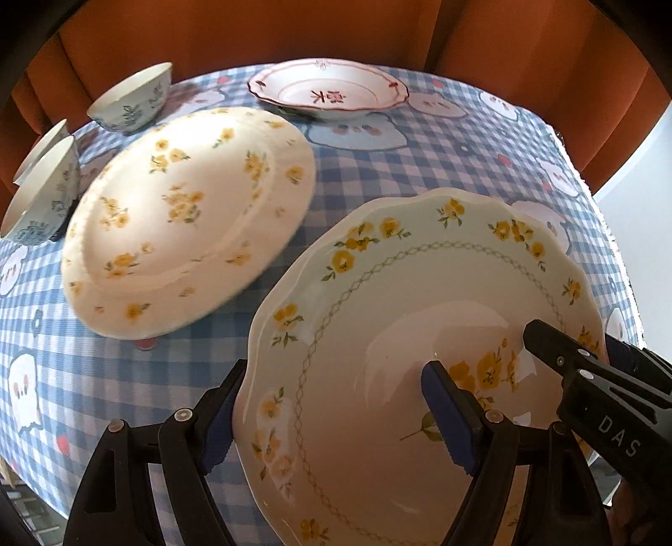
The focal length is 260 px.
1. Point (x=291, y=448) or point (x=162, y=420), farther from camera? Answer in a sentence.
The farther one is point (x=162, y=420).
2. Checking: how far is point (x=403, y=487) from my camera right now? Answer in a sentence.
The depth is 3.9 inches.
3. For point (x=345, y=142) and point (x=431, y=283), how much farther from the camera is the first? Answer in a sentence.
Point (x=345, y=142) is farther by 3.4 inches.
4. Tell me how far into the scene point (x=213, y=399) sits, measured from the camera. Answer in a sentence.
Its depth is about 3.1 inches.
5. So how far away from us is point (x=395, y=506) in this picture? Tell me briefly.
Roughly 3.7 inches.
6. how far apart point (x=291, y=448) and point (x=213, y=399)
Answer in a sentence.
It comes to 1.6 inches.
